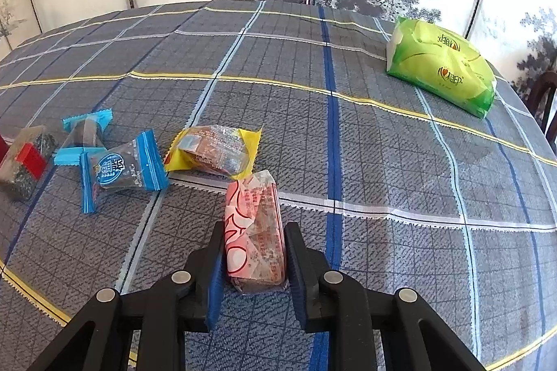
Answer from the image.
Between the green tissue pack and the image centre, which has the smaller pixel x-coordinate, the centre or the object?
A: the object
B: the centre
B: the centre
A cursor meant for the yellow-edged packet near (223,150) was placed on the green tissue pack by mistake. Which direction, as seen in this photo, corrects it: left or right?
A: right
B: left
B: left
Rotate this image 180 degrees: would the green tissue pack then appear lower than the yellow-edged packet near (223,150)?
A: no
B: yes
B: yes
